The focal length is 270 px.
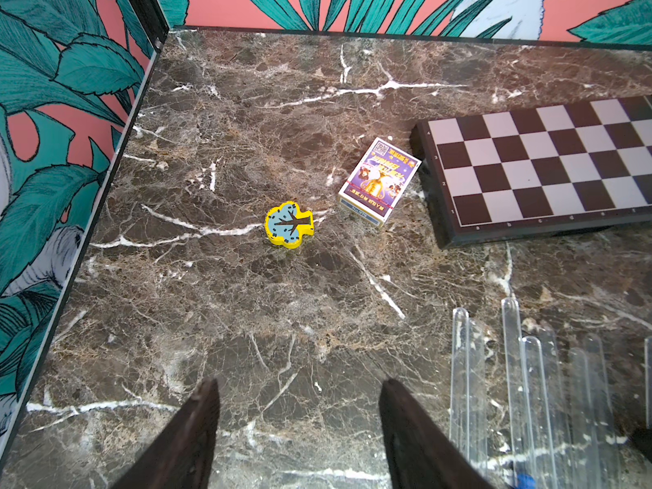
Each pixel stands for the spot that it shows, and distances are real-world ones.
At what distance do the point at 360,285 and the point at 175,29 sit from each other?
474mm

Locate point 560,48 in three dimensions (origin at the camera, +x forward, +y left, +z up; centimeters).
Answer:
(42.6, -33.0, 26.3)

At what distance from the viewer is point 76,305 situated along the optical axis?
0.886 ft

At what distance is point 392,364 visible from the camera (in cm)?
28.0

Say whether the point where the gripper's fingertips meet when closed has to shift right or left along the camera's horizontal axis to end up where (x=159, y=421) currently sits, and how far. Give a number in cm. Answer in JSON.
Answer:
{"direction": "left", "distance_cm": 3.9}

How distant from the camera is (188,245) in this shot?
301mm

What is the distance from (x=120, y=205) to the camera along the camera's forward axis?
1.017 feet

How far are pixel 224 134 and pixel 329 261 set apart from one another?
0.701ft

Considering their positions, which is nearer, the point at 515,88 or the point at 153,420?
the point at 153,420

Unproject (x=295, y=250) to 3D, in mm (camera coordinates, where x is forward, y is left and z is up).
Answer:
(308, 36, -6)

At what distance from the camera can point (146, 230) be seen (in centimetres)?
30.3

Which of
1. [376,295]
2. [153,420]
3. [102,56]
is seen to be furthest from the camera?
[102,56]

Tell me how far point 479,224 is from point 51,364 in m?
0.46

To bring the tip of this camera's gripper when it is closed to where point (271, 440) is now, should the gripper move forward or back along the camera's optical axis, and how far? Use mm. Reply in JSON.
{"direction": "forward", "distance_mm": 155}

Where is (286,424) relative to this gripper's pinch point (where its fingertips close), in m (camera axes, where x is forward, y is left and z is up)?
(0.160, 0.027, -0.108)

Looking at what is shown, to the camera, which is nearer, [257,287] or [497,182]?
[257,287]

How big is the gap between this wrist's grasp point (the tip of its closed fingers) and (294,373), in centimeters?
18.8

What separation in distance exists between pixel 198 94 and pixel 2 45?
7.68 inches

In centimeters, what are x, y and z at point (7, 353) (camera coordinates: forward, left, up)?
(25.5, 33.8, -10.9)

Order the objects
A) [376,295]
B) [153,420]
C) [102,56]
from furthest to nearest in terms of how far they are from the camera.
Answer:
[102,56] > [376,295] > [153,420]

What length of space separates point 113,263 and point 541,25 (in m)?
0.67

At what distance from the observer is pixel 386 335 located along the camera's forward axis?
0.942 feet

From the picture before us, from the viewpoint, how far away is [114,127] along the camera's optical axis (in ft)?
1.21

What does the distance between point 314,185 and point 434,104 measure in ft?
0.65

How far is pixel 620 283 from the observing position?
32.1cm

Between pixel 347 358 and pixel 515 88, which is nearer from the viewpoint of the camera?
pixel 347 358

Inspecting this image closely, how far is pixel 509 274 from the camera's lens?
0.32m
